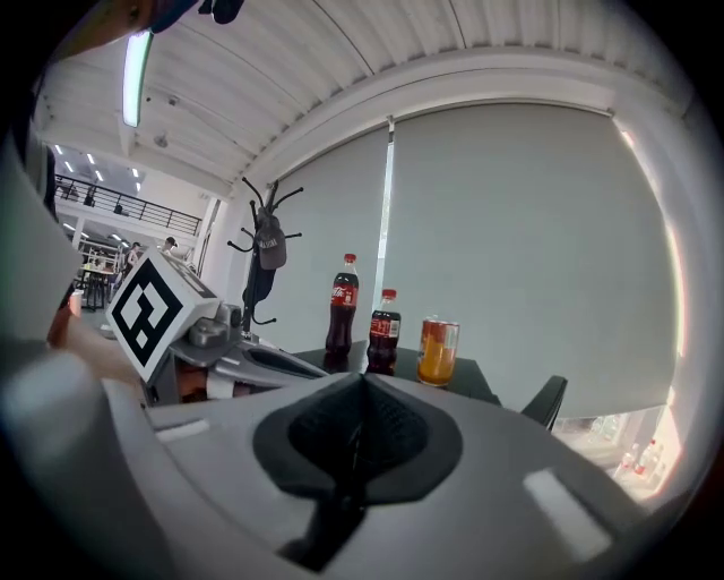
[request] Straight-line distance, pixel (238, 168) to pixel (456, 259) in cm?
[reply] 314.7 cm
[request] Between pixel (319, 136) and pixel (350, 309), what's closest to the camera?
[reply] Pixel (350, 309)
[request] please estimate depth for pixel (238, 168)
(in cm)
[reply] 194.8 cm
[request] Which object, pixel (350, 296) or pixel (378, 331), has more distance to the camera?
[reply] Pixel (350, 296)
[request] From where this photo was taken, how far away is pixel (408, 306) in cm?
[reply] 79.0 cm
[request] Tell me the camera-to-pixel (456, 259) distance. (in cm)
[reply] 70.4 cm
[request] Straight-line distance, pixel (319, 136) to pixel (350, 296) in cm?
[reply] 177.6 cm
